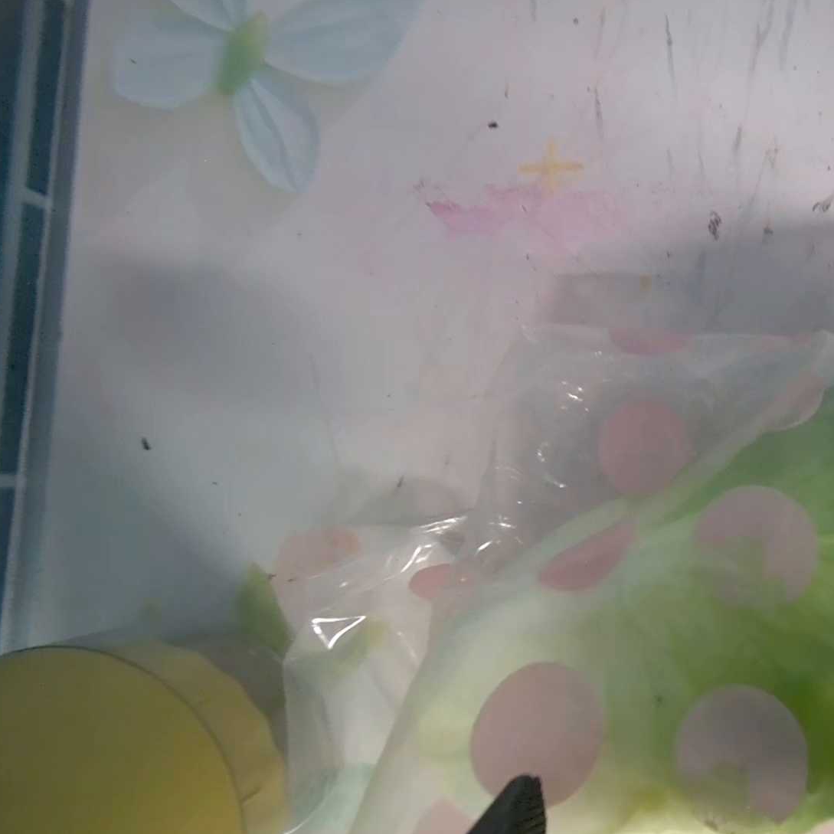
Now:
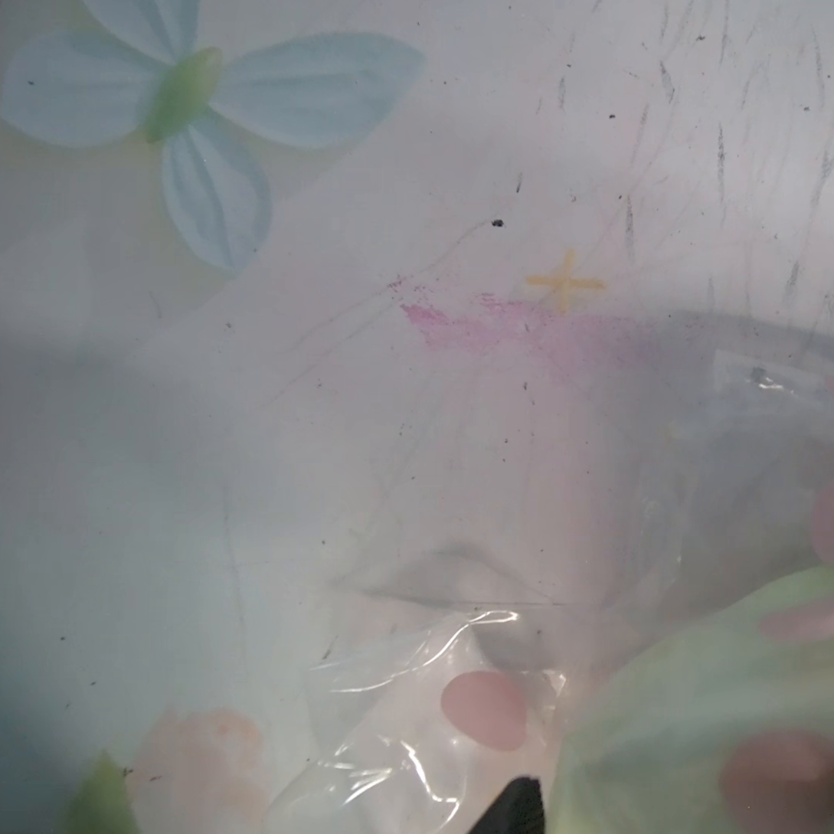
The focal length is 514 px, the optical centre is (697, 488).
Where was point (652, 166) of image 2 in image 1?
[612, 59]
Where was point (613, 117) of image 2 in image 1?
[576, 21]
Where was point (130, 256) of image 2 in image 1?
[222, 188]
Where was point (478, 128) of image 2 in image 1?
[469, 47]
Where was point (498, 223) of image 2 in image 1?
[493, 125]
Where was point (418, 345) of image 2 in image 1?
[442, 233]
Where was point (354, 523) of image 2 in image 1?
[410, 378]
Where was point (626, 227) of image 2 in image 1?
[595, 115]
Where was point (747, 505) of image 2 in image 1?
[714, 335]
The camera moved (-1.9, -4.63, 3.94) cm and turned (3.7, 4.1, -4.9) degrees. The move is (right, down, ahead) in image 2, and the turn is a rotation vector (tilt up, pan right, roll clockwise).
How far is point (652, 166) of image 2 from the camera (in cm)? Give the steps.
Same point in image 1: (612, 59)
Lens distortion: small, but non-square pixels can throw off triangulation
Depth: about 16.0 cm
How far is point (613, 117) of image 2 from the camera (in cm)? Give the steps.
Same point in image 1: (576, 21)
Lens distortion: small, but non-square pixels can throw off triangulation
Depth: about 16.0 cm
